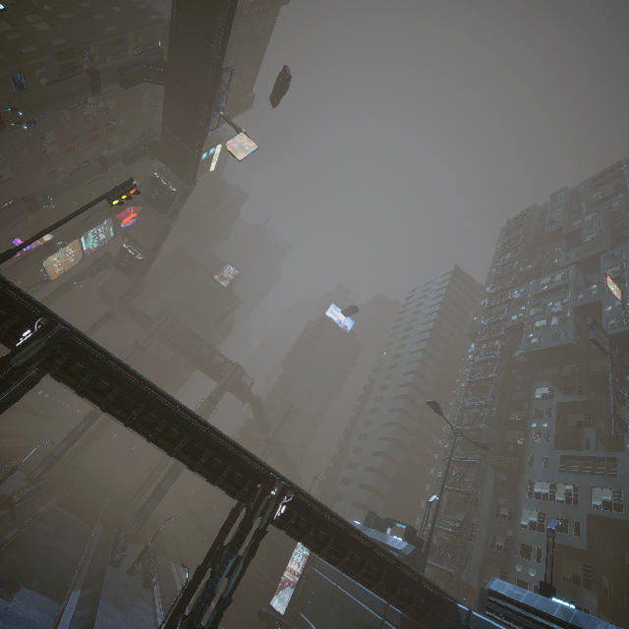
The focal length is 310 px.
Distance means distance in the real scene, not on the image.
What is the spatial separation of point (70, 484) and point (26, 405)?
15453mm

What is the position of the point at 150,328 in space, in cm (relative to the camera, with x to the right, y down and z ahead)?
(-3049, 266, 5859)

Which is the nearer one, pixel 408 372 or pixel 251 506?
pixel 251 506

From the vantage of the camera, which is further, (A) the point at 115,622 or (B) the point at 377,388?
(B) the point at 377,388

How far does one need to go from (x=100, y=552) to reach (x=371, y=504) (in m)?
36.6

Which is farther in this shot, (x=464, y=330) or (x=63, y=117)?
(x=464, y=330)

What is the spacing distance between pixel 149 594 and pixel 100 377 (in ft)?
93.3

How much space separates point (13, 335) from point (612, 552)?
47.4 metres

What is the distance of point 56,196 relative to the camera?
34219 millimetres

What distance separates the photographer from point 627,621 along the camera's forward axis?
25.4 meters

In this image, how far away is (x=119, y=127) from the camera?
45000mm

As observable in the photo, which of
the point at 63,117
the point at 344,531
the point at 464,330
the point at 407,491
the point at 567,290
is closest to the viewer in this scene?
the point at 344,531

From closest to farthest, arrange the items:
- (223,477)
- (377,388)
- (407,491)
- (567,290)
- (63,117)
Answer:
(223,477)
(63,117)
(567,290)
(407,491)
(377,388)

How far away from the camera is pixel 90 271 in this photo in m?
53.2

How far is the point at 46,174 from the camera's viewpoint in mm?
40438

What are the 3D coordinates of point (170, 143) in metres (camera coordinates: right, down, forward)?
(-18.37, -21.76, 40.12)

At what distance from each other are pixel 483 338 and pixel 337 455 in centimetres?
3755

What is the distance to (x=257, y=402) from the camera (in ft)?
218

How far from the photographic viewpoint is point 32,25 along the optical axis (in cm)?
2911

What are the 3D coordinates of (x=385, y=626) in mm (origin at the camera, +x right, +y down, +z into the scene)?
(4729, 20712, 20875)

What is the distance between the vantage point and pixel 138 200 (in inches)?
1842

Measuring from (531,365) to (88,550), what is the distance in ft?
184

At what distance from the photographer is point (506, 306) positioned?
56000 millimetres
